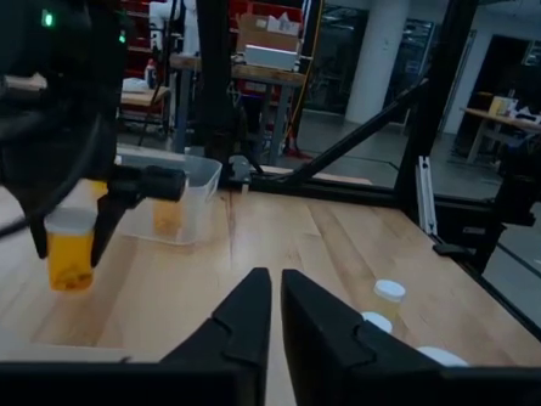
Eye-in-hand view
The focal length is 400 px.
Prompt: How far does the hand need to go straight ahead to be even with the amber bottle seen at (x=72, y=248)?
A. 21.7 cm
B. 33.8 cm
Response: A

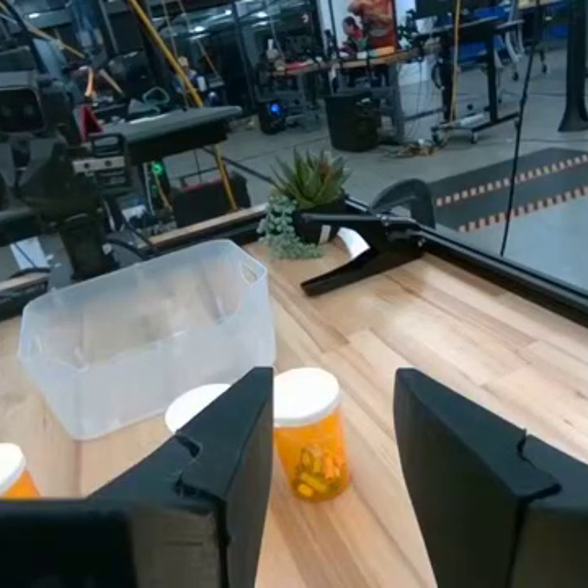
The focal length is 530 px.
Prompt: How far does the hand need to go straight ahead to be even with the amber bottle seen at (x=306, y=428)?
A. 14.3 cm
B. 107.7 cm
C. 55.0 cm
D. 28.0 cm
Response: A

